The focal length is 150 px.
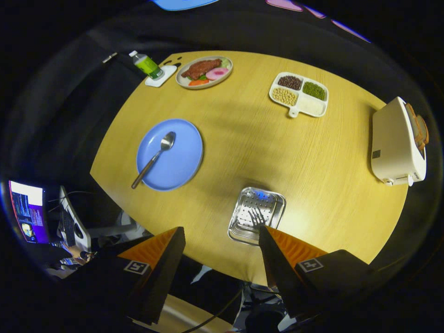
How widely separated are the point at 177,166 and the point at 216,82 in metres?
0.30

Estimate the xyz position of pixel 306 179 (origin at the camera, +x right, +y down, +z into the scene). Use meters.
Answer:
(0.175, 0.031, 0.279)

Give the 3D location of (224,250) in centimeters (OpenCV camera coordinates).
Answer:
(0.4, 21.2, 28.7)

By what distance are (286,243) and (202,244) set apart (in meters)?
0.26

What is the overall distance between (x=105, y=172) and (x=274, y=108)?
23.83 inches

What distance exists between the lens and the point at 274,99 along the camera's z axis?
0.33m

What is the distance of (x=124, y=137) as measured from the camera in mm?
446

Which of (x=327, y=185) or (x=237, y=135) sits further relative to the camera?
(x=237, y=135)

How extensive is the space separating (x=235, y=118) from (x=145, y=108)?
1.092ft

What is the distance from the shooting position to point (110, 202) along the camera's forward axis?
3.420 ft

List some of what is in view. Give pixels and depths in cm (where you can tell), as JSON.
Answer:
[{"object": "metal spoon", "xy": [152, 160], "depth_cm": 36.2}, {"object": "blue plate", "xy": [182, 160], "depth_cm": 35.8}, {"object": "fork", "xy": [257, 216], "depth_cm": 27.6}, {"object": "shiny perforated metal cutlery holder", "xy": [234, 221]}, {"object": "green bottle", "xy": [145, 65]}, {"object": "monitor", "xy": [29, 210]}]

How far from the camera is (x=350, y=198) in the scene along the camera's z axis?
240 mm

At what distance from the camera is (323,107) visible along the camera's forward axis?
292mm

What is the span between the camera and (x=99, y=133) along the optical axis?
746 mm

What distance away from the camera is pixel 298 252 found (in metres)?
0.08

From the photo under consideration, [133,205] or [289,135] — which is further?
[133,205]

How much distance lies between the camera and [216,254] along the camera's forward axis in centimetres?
29.0

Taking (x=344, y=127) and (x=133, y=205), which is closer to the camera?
(x=344, y=127)
